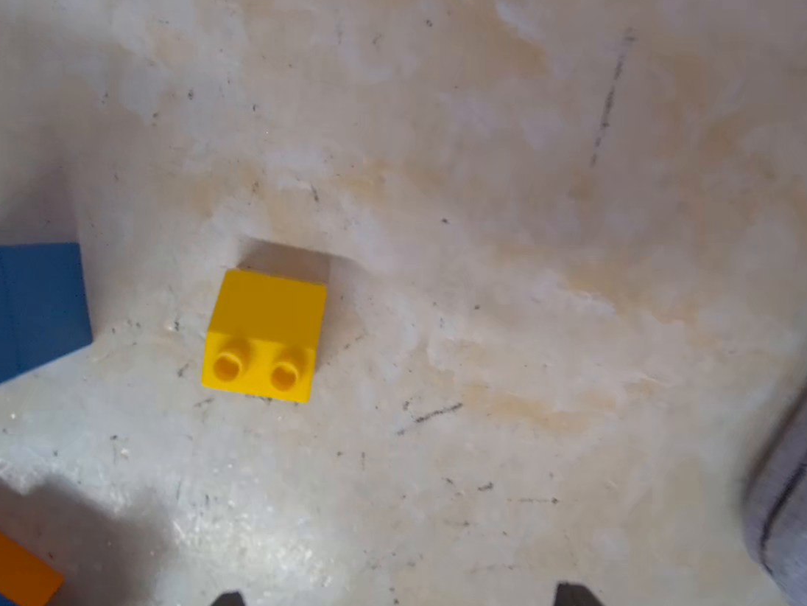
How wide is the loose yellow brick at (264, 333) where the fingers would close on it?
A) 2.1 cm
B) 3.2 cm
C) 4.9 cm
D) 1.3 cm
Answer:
B
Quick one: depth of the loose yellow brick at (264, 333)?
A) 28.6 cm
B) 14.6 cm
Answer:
B
